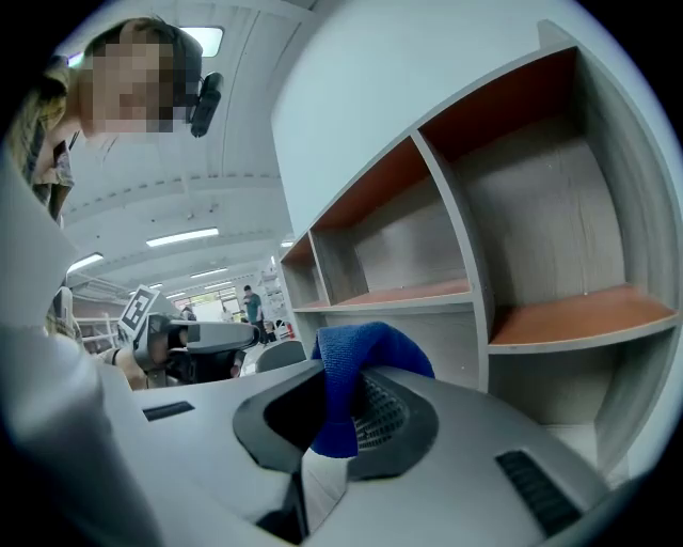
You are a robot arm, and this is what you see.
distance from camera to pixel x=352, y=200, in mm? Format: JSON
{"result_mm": 309}
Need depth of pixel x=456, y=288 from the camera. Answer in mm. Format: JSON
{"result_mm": 190}
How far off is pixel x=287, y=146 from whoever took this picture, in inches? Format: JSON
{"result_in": 28.0}
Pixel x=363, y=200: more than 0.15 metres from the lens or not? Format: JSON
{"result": true}
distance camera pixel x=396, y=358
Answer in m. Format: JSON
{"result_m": 0.103}
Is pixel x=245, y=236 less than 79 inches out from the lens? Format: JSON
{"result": false}
